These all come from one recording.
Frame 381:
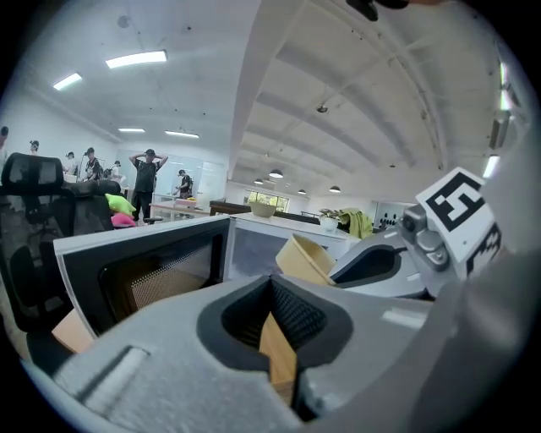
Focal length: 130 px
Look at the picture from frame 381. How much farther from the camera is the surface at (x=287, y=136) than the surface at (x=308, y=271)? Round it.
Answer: roughly 3.9 m
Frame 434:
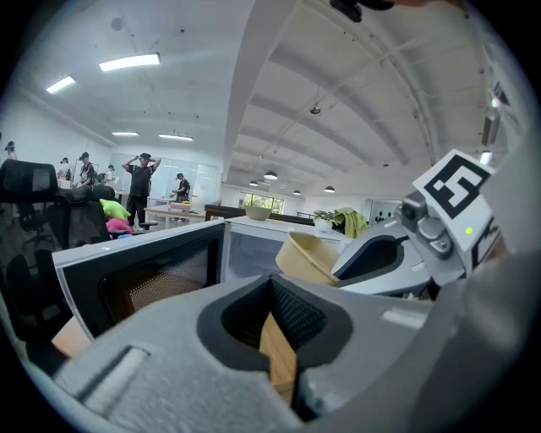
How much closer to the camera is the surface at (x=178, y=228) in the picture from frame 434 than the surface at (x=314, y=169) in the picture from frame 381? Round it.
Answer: 5.5 m
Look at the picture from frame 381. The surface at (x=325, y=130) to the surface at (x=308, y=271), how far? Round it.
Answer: roughly 4.5 m
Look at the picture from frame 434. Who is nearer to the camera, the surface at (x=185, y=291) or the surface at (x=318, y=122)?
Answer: the surface at (x=185, y=291)
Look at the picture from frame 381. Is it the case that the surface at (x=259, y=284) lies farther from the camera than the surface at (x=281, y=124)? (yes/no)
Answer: no
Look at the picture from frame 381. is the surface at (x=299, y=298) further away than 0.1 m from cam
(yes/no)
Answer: no
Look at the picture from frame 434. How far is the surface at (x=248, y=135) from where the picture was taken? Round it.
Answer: roughly 4.0 m
